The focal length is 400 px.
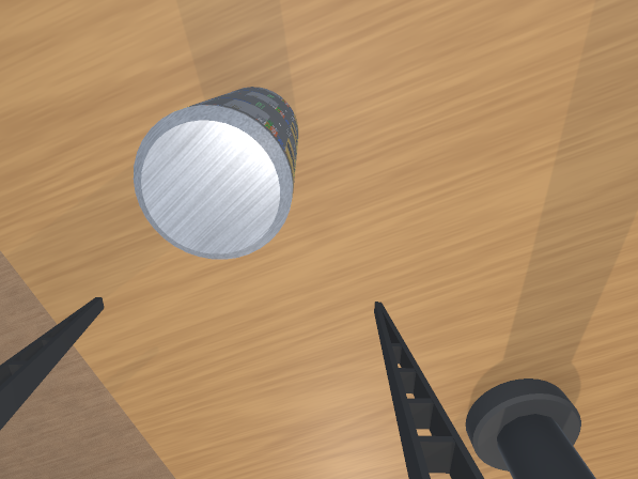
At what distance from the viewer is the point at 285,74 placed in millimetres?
242

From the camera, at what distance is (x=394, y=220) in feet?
0.922

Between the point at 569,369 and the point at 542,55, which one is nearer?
the point at 542,55

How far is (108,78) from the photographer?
9.44 inches

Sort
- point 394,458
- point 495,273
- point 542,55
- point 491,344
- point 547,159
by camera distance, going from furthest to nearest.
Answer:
point 394,458 → point 491,344 → point 495,273 → point 547,159 → point 542,55

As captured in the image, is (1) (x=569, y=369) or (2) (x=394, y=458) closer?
(1) (x=569, y=369)

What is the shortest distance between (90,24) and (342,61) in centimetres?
14.5

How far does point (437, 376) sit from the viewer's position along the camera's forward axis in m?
0.337

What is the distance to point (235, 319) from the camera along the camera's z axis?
0.309 m

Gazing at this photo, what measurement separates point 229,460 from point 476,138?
0.342 metres

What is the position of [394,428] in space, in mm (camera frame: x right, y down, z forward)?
(67, 168, 358)

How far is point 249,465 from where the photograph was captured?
0.372 meters

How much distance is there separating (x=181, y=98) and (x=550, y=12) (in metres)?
0.221

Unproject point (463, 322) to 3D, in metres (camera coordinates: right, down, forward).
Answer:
(0.112, 0.065, 0.316)

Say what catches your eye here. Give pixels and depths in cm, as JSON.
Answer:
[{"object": "can", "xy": [219, 173], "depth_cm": 12.9}]

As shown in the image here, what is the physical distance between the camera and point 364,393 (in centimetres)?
34.2

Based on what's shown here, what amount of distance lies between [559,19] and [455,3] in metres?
0.061

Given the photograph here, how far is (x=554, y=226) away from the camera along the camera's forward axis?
0.940 feet
